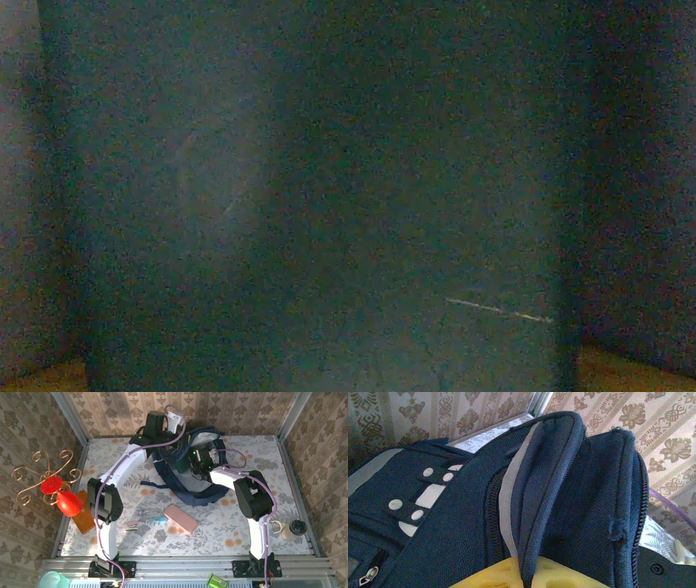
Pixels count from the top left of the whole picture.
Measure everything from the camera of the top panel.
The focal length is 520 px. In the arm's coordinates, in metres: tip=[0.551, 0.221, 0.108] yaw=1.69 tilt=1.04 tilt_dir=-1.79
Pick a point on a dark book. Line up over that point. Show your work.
Dark book: at (327, 165)
Going straight down, the gripper lands at: (336, 376)
Gap right in the image ≈ 0.012 m
Gap up in the image ≈ 0.040 m
Image right, in the arm's axes = (cos(yaw), sin(yaw)) = (cos(1.69), sin(1.69)) = (-0.119, 0.993)
Image up, in the arm's axes = (-sin(yaw), cos(yaw)) = (-0.993, -0.119)
Move = gap right · image right + gap up · image up = 0.012 · (-0.119, 0.993) + 0.040 · (-0.993, -0.119) = (-0.041, 0.007) m
Goal = tip + move = (0.551, 0.221) + (-0.041, 0.007) = (0.510, 0.228) m
Length of the move = √((-0.041)² + 0.007²) = 0.042 m
Lined up before the move (within 0.02 m)? 0.042 ≥ 0.02, so no
